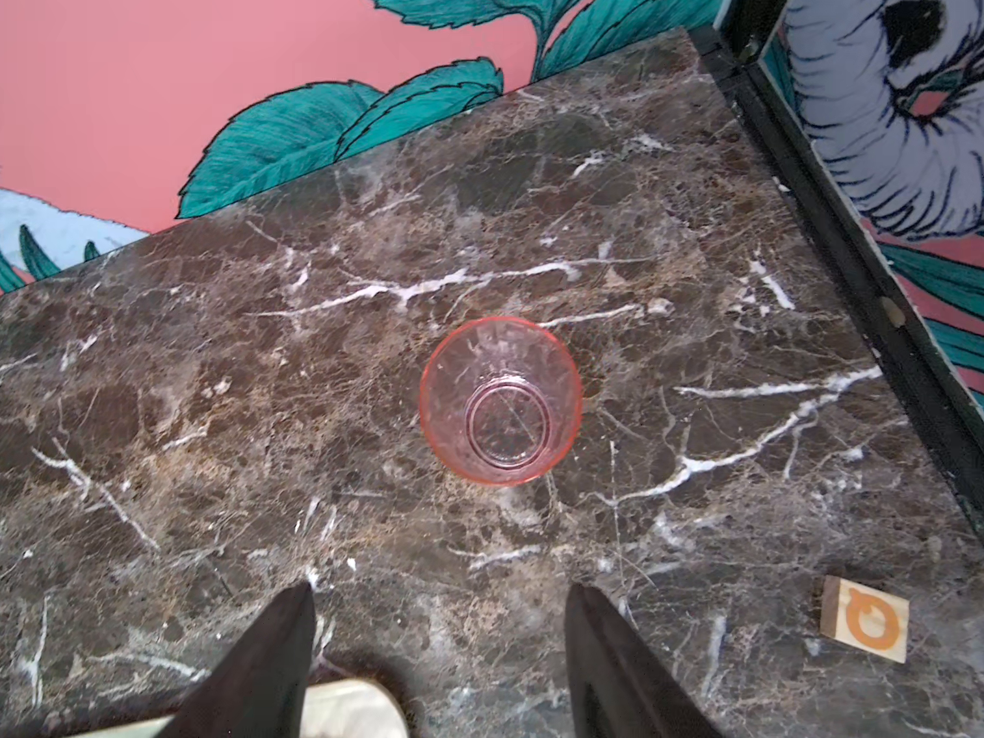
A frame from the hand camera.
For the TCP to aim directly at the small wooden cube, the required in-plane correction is 22 cm to the right and 13 cm down.
